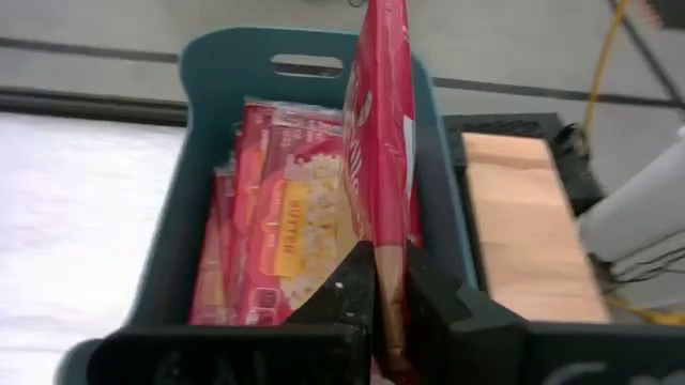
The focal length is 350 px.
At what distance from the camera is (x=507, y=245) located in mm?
309

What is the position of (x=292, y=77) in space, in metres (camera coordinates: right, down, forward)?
(-0.043, -0.100, 0.297)

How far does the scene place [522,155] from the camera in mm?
367

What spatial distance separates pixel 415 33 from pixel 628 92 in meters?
1.216

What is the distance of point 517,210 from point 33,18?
7.637 ft

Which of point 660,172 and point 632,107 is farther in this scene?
point 632,107

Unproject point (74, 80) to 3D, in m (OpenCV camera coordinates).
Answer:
(-1.168, -0.494, 1.491)

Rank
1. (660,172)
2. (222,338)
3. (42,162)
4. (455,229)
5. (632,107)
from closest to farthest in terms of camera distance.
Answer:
(222,338) < (455,229) < (42,162) < (660,172) < (632,107)

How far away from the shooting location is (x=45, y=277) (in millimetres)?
268

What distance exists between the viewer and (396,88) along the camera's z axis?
9.9cm

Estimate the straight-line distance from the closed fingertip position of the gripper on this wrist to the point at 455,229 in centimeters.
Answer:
9.9

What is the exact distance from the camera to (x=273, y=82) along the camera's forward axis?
0.296 m

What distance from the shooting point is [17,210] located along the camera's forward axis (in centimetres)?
29.6

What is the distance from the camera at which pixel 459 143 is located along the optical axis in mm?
361

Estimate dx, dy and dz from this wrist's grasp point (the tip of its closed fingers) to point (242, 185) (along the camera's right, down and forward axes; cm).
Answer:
(-7.9, -2.4, 12.7)

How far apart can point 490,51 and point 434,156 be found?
6.712ft

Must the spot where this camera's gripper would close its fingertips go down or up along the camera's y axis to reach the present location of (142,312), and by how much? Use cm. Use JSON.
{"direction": "down", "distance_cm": 4.9}

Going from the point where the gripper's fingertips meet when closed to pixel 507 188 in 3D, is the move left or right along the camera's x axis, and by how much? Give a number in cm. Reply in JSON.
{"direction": "right", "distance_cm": 15.2}

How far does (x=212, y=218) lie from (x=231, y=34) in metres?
0.143

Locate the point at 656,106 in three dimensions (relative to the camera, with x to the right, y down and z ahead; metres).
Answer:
(1.721, -0.483, 1.886)

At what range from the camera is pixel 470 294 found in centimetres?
6.9

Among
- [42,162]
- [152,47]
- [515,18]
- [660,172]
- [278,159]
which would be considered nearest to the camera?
[278,159]

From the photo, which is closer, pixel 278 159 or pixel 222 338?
pixel 222 338

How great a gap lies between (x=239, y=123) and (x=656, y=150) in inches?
84.48

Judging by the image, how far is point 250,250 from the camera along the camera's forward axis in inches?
7.19

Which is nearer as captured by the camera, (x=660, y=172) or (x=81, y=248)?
(x=81, y=248)
